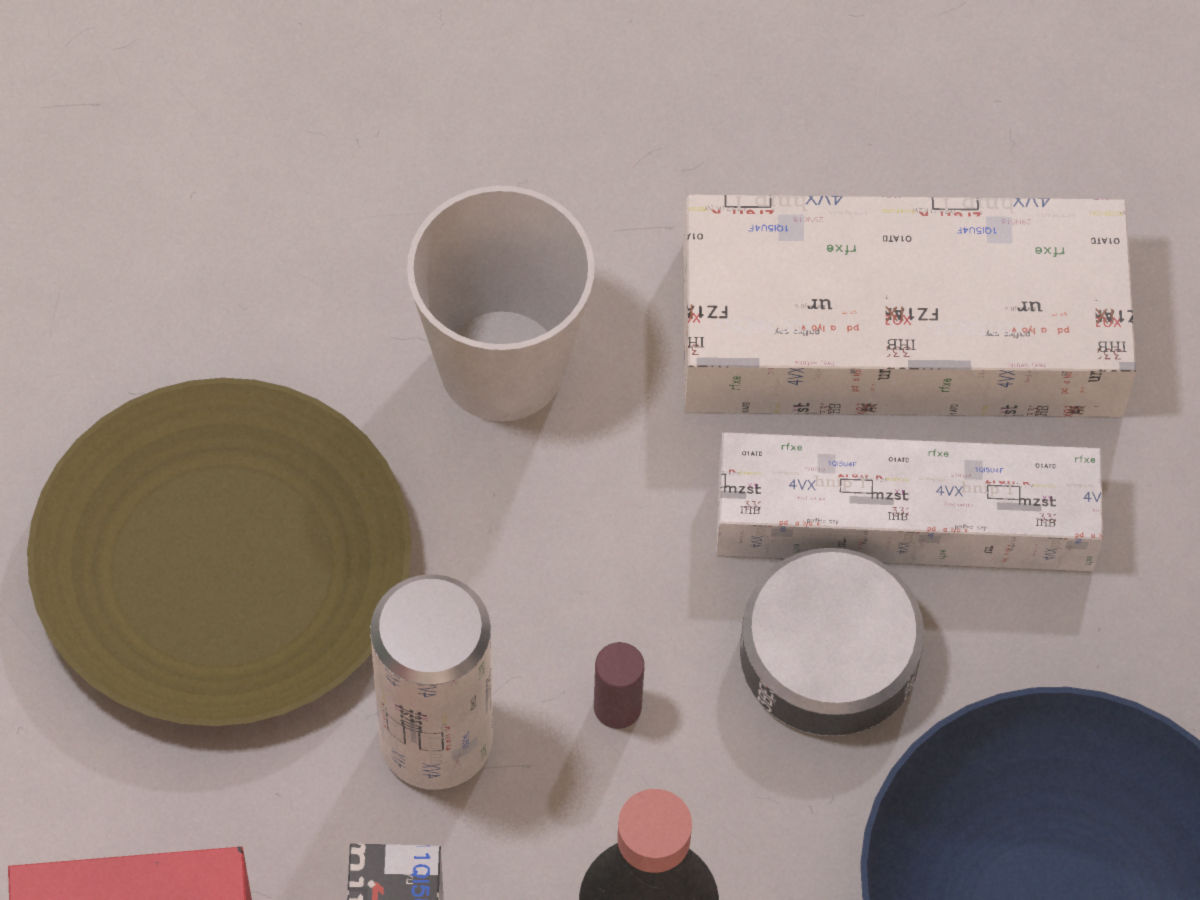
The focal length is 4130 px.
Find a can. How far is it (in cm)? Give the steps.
Position in the image: (433, 681)
Edges: (375, 683), (491, 680)
Apparent size = sqrt((491 - 375)^2 + (683 - 680)^2) = 116 px
Physical size ≈ 5.2 cm
Distance = focal length * physical size / apparent size = 4130 * 5.2 / 116 = 185.1 cm
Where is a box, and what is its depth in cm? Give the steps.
Position in the image: (910, 501)
Edges: (718, 493), (1101, 510)
Apparent size = sqrt((1101 - 718)^2 + (510 - 493)^2) = 383 px
Physical size ≈ 18.2 cm
Distance = focal length * physical size / apparent size = 4130 * 18.2 / 383 = 196.3 cm
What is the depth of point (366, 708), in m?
1.946
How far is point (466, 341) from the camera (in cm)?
192.0
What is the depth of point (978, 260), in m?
2.001
